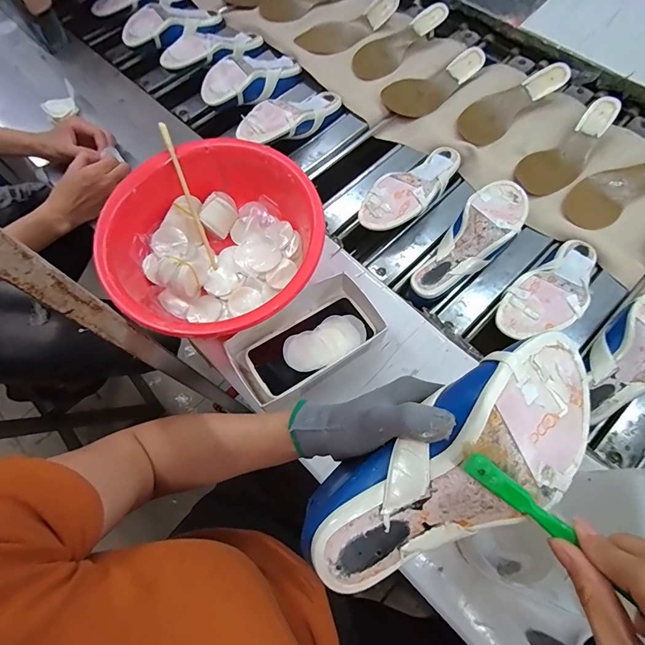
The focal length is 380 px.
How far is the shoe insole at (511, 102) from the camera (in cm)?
71.2
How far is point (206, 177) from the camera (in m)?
0.468
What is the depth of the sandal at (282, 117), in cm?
68.8
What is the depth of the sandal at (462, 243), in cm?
58.0
